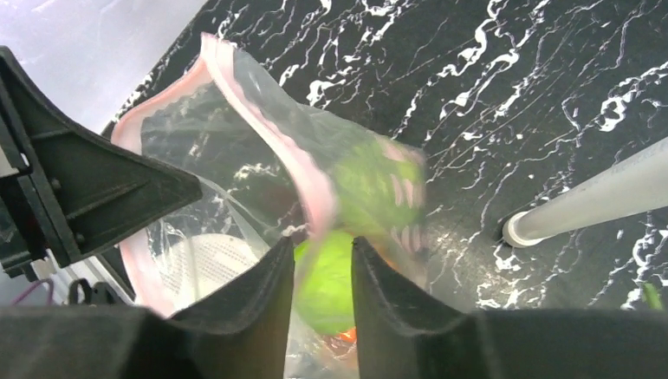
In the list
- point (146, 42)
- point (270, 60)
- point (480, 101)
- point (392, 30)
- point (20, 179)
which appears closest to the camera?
point (20, 179)

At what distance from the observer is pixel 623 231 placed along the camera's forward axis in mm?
391

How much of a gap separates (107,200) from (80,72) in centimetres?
47.7

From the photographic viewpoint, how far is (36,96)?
15.9 centimetres

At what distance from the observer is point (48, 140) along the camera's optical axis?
0.551 ft

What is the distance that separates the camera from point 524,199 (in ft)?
1.38

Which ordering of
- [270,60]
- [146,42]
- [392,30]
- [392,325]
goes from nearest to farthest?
[392,325]
[392,30]
[270,60]
[146,42]

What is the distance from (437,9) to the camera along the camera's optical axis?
496 mm

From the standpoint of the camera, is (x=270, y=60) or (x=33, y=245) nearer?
(x=33, y=245)

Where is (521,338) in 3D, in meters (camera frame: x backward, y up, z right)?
(-0.032, -0.013, 0.016)

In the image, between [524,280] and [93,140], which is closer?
[93,140]

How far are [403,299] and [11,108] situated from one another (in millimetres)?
173

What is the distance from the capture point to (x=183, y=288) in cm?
23.3

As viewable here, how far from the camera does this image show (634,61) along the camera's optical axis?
0.42 metres

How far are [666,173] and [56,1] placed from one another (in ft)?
2.06

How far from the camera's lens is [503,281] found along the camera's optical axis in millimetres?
407

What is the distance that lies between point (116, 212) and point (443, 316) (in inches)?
7.36

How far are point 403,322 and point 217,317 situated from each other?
0.04m

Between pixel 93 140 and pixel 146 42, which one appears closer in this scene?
pixel 93 140

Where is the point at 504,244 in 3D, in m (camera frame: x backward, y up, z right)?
(-0.415, -0.060, 0.188)

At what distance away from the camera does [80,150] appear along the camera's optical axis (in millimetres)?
180

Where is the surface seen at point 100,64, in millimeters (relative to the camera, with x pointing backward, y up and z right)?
(-562, 190, -356)

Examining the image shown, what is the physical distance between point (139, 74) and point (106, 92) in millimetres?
61
